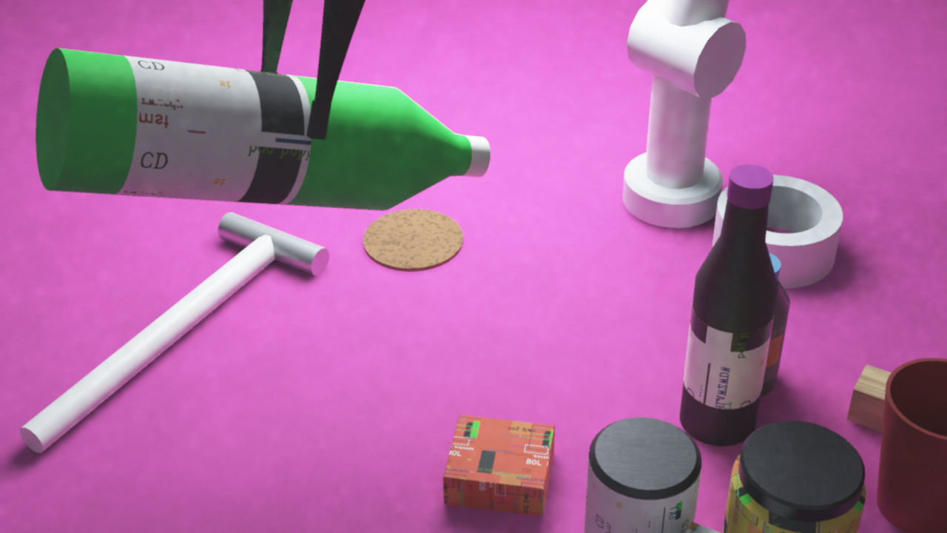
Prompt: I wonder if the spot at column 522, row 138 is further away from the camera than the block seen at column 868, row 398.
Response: Yes.

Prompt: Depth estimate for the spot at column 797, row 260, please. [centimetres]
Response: 114.0 cm.

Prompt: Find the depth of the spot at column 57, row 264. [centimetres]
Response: 120.2 cm.

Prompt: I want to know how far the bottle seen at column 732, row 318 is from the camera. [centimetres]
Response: 92.7 cm.

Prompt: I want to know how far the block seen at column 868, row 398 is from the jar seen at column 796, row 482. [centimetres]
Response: 19.8 cm.

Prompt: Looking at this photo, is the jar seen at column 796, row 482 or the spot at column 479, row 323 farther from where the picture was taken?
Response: The spot at column 479, row 323.

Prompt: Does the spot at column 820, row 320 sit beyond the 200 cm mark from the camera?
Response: No.

